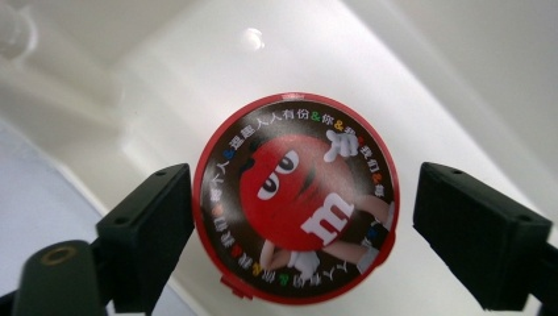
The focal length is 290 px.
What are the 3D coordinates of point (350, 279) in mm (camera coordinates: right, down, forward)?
(22, 37, 87)

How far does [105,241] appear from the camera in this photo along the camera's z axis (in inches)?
2.44

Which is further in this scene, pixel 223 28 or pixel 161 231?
pixel 223 28

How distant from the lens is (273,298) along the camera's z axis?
0.285 feet

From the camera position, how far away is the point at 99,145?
155 millimetres

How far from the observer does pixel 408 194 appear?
178 millimetres

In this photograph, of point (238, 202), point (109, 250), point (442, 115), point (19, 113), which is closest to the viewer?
point (109, 250)

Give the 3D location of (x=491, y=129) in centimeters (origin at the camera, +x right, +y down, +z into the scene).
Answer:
(14.1, -1.8, 18.7)

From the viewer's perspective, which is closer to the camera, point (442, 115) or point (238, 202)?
point (238, 202)

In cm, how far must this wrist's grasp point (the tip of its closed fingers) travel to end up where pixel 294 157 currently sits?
2.2

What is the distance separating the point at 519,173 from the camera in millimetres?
189

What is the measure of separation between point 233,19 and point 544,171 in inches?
8.75

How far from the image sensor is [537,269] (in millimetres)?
64

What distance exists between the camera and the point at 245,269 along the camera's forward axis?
0.088 meters

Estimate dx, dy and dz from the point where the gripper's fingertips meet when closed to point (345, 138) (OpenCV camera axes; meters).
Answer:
(0.013, -0.013, -0.021)

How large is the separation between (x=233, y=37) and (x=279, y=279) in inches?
5.53

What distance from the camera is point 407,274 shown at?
0.566ft

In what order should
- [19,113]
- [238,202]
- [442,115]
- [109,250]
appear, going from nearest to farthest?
[109,250], [238,202], [19,113], [442,115]

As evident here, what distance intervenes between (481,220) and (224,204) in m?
0.071

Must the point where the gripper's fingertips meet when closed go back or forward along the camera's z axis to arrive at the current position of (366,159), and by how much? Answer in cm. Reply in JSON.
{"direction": "back", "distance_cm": 2.1}

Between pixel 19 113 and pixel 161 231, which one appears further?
pixel 19 113

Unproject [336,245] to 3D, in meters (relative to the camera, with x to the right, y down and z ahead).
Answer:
(0.018, 0.027, 0.089)

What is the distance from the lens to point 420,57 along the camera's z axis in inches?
7.33

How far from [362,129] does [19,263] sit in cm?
17.8

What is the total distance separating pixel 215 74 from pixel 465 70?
155mm

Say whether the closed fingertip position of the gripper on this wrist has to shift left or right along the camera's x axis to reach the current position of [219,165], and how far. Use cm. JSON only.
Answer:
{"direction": "left", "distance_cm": 2.8}

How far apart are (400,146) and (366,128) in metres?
0.101
